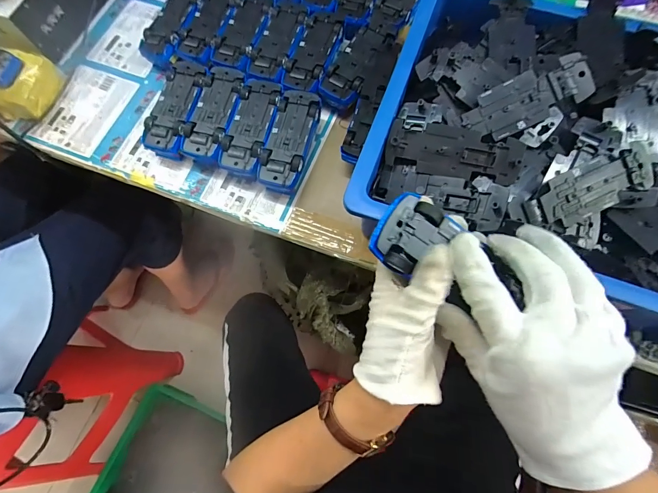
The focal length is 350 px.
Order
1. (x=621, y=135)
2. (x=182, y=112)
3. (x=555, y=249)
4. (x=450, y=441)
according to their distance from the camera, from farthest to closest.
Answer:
1. (x=182, y=112)
2. (x=450, y=441)
3. (x=621, y=135)
4. (x=555, y=249)

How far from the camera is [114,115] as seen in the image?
1.622 ft

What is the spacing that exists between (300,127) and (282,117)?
2.8cm

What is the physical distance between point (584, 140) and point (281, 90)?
0.339m

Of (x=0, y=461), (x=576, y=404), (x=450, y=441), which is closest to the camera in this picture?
(x=576, y=404)

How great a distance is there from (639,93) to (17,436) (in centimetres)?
106.4

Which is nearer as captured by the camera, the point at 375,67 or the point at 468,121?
the point at 468,121

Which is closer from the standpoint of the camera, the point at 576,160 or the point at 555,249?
the point at 555,249

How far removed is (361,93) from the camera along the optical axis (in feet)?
1.428

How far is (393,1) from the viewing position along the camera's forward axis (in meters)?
0.484

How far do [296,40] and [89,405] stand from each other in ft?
3.740

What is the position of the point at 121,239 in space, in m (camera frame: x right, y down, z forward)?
(-0.415, -0.014, 0.692)

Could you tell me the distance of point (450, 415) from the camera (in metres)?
0.376

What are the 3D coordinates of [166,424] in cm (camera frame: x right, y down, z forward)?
(-46.4, 50.8, 98.6)

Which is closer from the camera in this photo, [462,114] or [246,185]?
[462,114]

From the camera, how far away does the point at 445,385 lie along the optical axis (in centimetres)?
38.4

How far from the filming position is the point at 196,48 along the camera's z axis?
0.477 meters

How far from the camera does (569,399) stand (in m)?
0.191

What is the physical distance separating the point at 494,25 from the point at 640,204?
0.756 ft

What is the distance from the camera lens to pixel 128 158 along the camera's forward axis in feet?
1.537

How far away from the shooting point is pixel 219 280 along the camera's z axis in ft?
3.729

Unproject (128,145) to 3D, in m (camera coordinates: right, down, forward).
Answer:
(-0.275, -0.139, 0.474)

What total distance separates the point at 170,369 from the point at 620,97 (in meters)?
1.144
